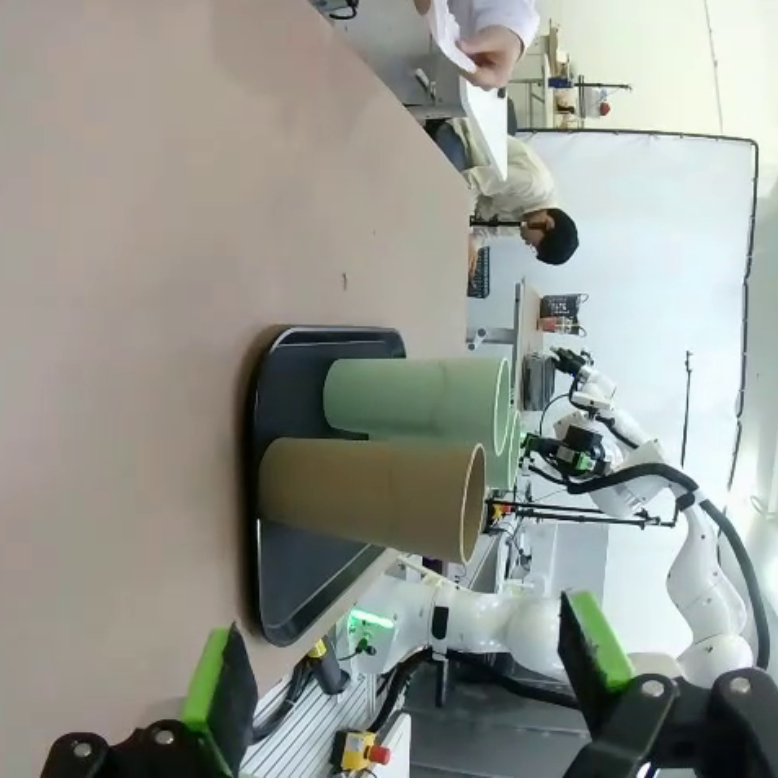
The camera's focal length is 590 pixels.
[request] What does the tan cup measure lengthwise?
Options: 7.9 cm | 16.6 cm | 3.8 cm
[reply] 16.6 cm
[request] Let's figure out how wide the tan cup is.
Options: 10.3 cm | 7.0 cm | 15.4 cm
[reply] 7.0 cm
